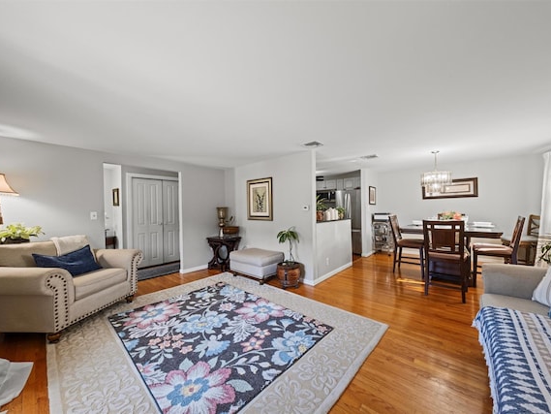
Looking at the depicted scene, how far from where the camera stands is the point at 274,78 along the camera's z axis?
1604mm

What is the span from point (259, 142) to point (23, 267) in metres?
2.97

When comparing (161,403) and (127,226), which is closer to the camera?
(161,403)

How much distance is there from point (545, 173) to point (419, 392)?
174 inches

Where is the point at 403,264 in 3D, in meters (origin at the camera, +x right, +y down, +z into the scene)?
(2.74, 1.21, 4.67)

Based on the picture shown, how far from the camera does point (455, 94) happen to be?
1.80 meters

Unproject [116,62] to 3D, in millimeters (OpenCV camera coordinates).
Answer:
(-989, -906, 1454)

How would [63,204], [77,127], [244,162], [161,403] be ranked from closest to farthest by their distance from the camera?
[161,403]
[77,127]
[63,204]
[244,162]

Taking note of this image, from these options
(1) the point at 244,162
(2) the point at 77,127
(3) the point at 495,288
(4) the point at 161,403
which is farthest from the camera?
(1) the point at 244,162

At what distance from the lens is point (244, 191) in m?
4.94

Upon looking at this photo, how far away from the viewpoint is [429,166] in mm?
5190

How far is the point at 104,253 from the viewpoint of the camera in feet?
10.2

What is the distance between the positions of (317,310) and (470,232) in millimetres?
2673

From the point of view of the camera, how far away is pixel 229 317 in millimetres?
2576

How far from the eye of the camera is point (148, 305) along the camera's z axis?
2930mm

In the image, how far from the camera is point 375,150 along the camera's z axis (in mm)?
3685

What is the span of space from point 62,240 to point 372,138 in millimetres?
4207

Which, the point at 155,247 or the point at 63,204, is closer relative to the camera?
the point at 63,204

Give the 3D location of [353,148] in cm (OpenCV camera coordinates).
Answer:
(127, -93, 354)

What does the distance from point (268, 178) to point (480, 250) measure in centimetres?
356

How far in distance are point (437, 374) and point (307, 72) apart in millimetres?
2371

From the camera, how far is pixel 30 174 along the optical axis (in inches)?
120

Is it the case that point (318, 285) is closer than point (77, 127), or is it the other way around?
point (77, 127)
